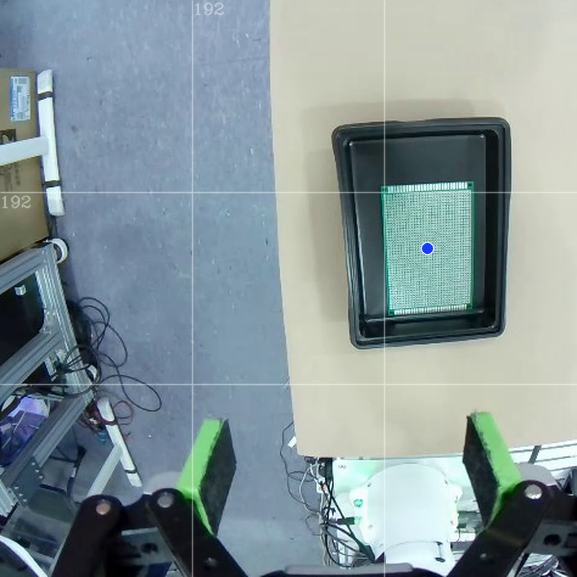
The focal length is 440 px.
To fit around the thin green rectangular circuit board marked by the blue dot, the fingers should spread 3.0 in.
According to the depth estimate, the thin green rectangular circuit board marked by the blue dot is 14.9 in from the camera.
